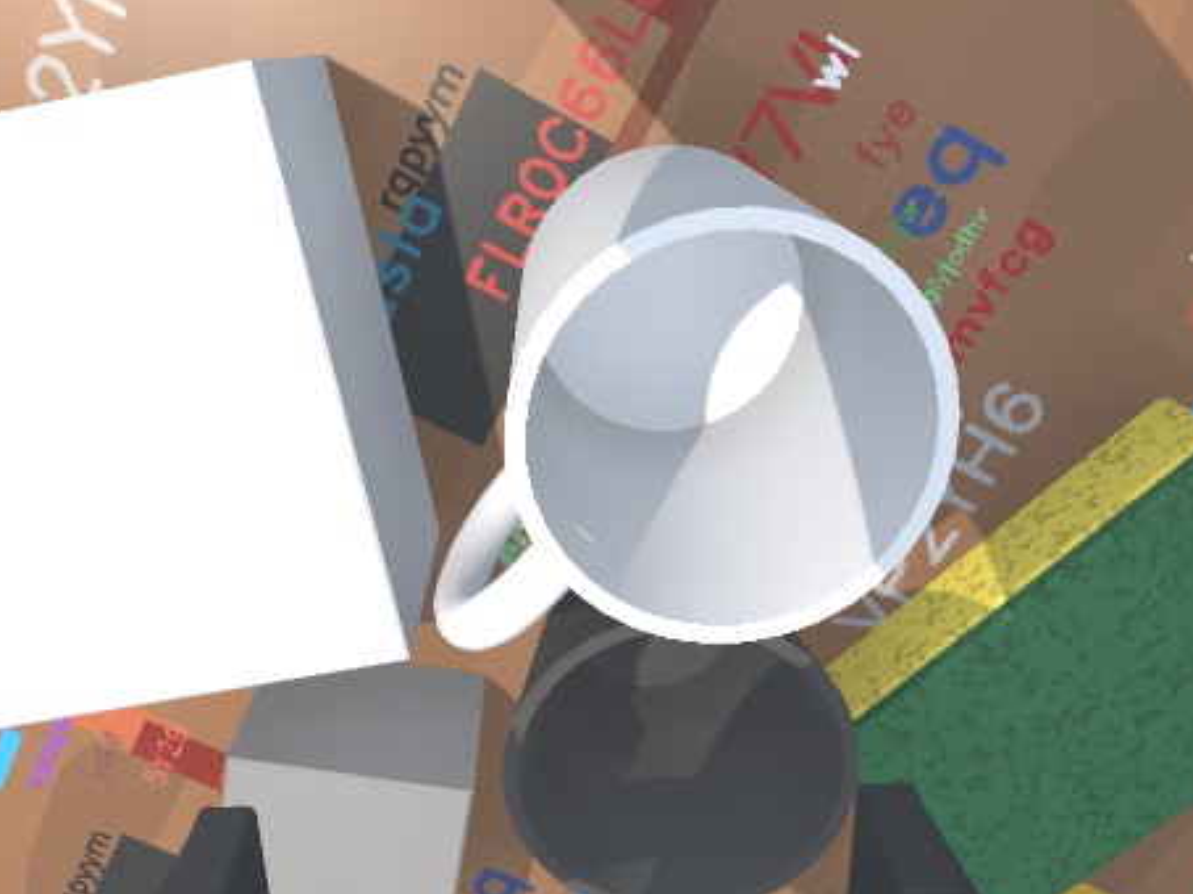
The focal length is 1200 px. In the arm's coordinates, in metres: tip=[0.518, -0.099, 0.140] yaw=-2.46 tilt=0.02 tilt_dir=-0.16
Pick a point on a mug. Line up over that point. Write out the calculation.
Mug: at (705, 414)
Where the gripper would land: (554, 495)
Offset right in the picture ≈ 0.036 m
Offset up in the picture ≈ 0.021 m
Picture right, in the arm's axes = (cos(yaw), sin(yaw)) = (cos(-2.46), sin(-2.46)) = (-0.777, -0.630)
Picture up, in the arm's axes = (-sin(yaw), cos(yaw)) = (0.630, -0.777)
Move = offset right × picture right + offset up × picture up = 0.036 × (-0.777, -0.630) + 0.021 × (0.630, -0.777) = (-0.015, -0.039) m
Goal = tip + move = (0.518, -0.099) + (-0.015, -0.039) = (0.503, -0.138) m
Length of the move = √((-0.015)² + (-0.039)²) = 0.042 m
Lined up before the move (within 0.02 m)? 0.042 ≥ 0.02, so no
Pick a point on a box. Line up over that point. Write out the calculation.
Box: at (88, 395)
Where the gripper would land: (554, 495)
Offset right in the picture ≈ -0.081 m
Offset up in the picture ≈ 0.046 m
Picture right, in the arm's axes = (cos(yaw), sin(yaw)) = (cos(-2.46), sin(-2.46)) = (-0.777, -0.630)
Picture up, in the arm's axes = (-sin(yaw), cos(yaw)) = (0.630, -0.777)
Move = offset right × picture right + offset up × picture up = -0.081 × (-0.777, -0.630) + 0.046 × (0.630, -0.777) = (0.092, 0.015) m
Goal = tip + move = (0.518, -0.099) + (0.092, 0.015) = (0.610, -0.084) m
Length of the move = √(0.092² + 0.015²) = 0.093 m
Lined up before the move (within 0.02 m)? 0.093 ≥ 0.02, so no
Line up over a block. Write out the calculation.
Block: at (361, 811)
Where the gripper would land: (554, 495)
Offset right in the picture ≈ -0.044 m
Offset up in the picture ≈ -0.053 m
Picture right, in the arm's axes = (cos(yaw), sin(yaw)) = (cos(-2.46), sin(-2.46)) = (-0.777, -0.630)
Picture up, in the arm's axes = (-sin(yaw), cos(yaw)) = (0.630, -0.777)
Move = offset right × picture right + offset up × picture up = -0.044 × (-0.777, -0.630) + (-0.053) × (0.630, -0.777) = (0.001, 0.069) m
Goal = tip + move = (0.518, -0.099) + (0.001, 0.069) = (0.519, -0.030) m
Length of the move = √(0.001² + 0.069²) = 0.069 m
Lined up before the move (within 0.02 m)? 0.069 ≥ 0.02, so no
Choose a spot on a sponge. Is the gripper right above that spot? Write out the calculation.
Sponge: at (1110, 658)
Where the gripper would land: (554, 495)
Offset right in the picture ≈ 0.126 m
Offset up in the picture ≈ -0.031 m
Picture right, in the arm's axes = (cos(yaw), sin(yaw)) = (cos(-2.46), sin(-2.46)) = (-0.777, -0.630)
Picture up, in the arm's axes = (-sin(yaw), cos(yaw)) = (0.630, -0.777)
Move = offset right × picture right + offset up × picture up = 0.126 × (-0.777, -0.630) + (-0.031) × (0.630, -0.777) = (-0.117, -0.055) m
Goal = tip + move = (0.518, -0.099) + (-0.117, -0.055) = (0.401, -0.154) m
Length of the move = √((-0.117)² + (-0.055)²) = 0.129 m
Lined up (within 0.02 m)? 0.129 ≥ 0.02, so no
